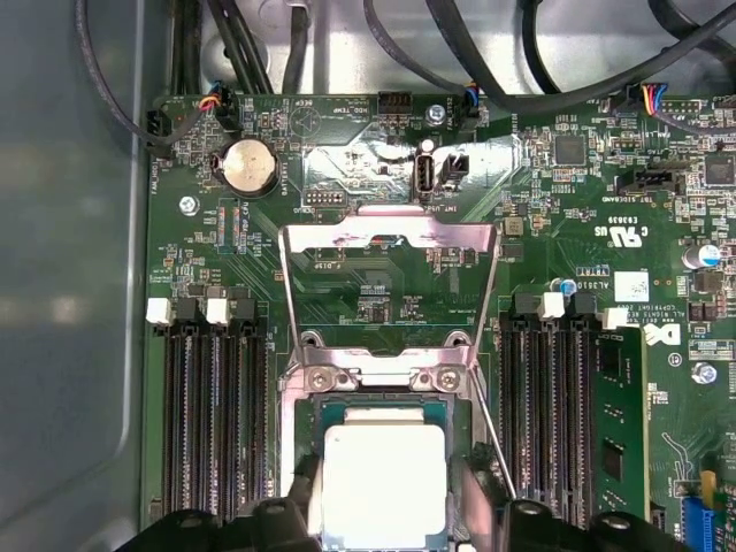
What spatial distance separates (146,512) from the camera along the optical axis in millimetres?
168

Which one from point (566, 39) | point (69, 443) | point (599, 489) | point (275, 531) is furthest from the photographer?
point (566, 39)

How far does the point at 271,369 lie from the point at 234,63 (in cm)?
12.6

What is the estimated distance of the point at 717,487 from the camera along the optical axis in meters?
0.157

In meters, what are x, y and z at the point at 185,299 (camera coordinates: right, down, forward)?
(-0.062, 0.006, 0.156)

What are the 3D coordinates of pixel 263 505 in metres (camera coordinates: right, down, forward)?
(-0.024, 0.052, 0.106)

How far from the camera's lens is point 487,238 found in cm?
17.3

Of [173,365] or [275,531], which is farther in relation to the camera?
[173,365]

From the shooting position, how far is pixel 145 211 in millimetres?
174

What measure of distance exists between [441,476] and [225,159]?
13.9 cm

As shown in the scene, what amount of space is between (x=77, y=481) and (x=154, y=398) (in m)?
0.037

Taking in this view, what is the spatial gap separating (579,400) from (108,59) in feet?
0.670

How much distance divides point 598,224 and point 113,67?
18.5 cm

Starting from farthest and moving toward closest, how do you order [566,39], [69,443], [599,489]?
[566,39] → [599,489] → [69,443]

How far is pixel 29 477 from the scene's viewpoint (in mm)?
117

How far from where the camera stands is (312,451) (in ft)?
0.550

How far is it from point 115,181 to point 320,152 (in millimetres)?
74

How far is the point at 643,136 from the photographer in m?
0.176

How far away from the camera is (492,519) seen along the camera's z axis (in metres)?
0.114

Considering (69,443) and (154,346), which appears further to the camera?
(154,346)

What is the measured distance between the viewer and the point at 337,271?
174mm

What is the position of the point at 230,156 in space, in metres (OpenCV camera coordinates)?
(-0.051, -0.047, 0.170)
